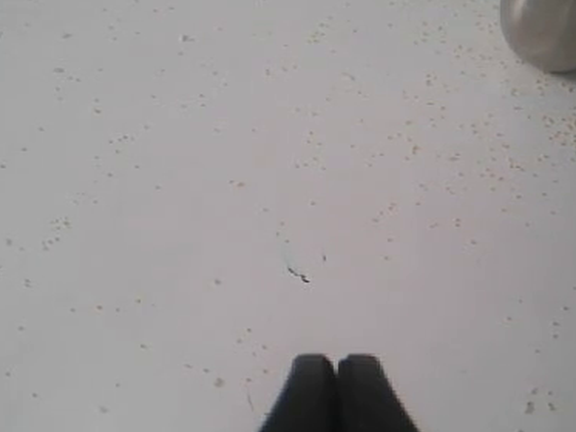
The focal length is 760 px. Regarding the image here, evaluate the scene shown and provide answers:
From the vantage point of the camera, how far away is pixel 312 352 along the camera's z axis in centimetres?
37.9

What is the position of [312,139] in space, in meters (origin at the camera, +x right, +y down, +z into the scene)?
(0.014, -0.045, 0.442)

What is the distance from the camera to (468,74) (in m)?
0.457

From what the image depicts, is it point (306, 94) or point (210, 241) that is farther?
point (306, 94)

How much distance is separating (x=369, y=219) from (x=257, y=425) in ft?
0.408

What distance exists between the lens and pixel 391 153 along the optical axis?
0.433 metres

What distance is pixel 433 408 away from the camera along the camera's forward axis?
1.188 feet

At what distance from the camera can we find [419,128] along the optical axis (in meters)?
0.440

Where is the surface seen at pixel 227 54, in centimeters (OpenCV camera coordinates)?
(-3.7, -10.1, 47.7)

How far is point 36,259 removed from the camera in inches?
16.34

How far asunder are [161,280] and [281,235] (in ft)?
0.223

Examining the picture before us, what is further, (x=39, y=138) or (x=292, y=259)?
(x=39, y=138)

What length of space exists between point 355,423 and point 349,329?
29.3 centimetres

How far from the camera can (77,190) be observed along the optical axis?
1.426 feet

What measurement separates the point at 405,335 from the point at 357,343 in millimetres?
24

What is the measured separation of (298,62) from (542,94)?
14.8cm

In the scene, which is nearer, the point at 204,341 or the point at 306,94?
the point at 204,341

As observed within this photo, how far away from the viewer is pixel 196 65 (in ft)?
1.555

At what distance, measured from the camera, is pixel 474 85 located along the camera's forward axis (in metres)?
0.452

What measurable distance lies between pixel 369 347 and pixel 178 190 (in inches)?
5.52

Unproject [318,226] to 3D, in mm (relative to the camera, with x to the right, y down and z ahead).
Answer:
(17, 5, 414)

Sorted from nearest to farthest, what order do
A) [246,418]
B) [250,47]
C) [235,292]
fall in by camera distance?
[246,418], [235,292], [250,47]

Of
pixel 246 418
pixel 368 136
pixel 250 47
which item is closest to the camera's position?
pixel 246 418
